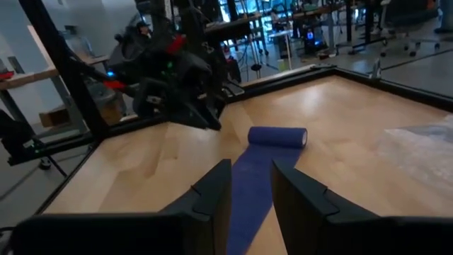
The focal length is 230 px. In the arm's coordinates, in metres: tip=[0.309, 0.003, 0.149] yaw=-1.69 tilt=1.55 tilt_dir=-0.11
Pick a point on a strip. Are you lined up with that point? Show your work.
Strip: pixel (252, 185)
Where the gripper would land, going straight down: below the picture
Offset right in the picture: about -0.012 m
Offset up in the picture: about 0.183 m
Picture right, in the arm's axes = (cos(yaw), sin(yaw)) = (cos(-1.69), sin(-1.69)) = (-0.119, -0.993)
Picture up, in the arm's axes = (-sin(yaw), cos(yaw)) = (0.993, -0.119)
Move = offset right * picture right + offset up * picture up = -0.012 * (-0.119, -0.993) + 0.183 * (0.993, -0.119) = (0.183, -0.010) m
New position = tip + move = (0.309, 0.003) + (0.183, -0.010) = (0.492, -0.007) m
Distance to move = sqrt(0.183^2 + (-0.010)^2) = 0.183 m
Lined up (within 0.02 m)? 0.183 >= 0.02, so no
